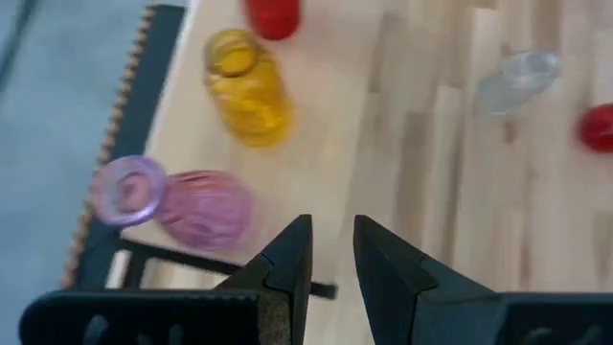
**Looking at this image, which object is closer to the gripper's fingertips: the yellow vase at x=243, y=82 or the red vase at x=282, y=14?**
yellow vase

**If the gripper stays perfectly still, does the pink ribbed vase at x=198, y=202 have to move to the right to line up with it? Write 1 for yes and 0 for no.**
1

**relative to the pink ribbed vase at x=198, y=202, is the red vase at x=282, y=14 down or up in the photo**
up

